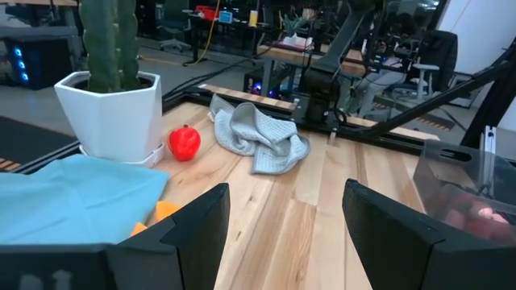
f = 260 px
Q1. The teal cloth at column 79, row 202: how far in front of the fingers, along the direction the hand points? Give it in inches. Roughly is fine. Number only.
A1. 8

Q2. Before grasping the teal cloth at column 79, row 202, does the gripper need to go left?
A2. yep

